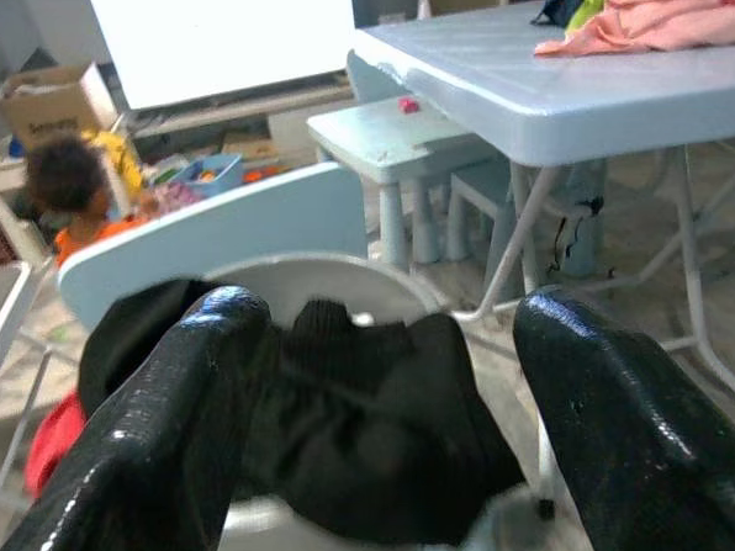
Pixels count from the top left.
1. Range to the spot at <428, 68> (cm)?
62.5cm
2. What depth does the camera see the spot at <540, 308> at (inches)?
3.7in
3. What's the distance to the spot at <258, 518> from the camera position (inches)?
11.5in
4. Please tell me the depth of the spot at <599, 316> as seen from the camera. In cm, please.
8.3cm
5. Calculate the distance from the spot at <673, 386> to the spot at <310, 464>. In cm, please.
25.6cm
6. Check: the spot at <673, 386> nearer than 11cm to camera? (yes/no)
Yes
